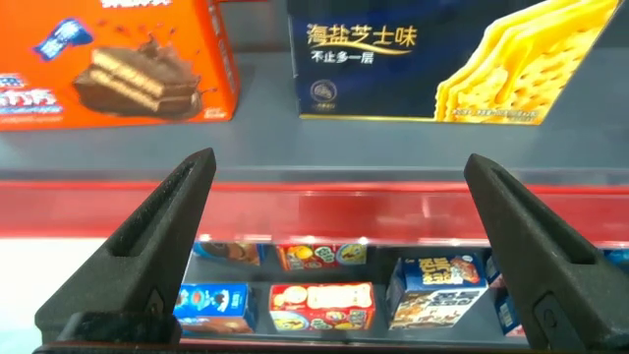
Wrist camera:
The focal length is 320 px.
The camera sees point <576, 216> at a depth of seven inches.
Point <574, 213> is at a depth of seven inches.
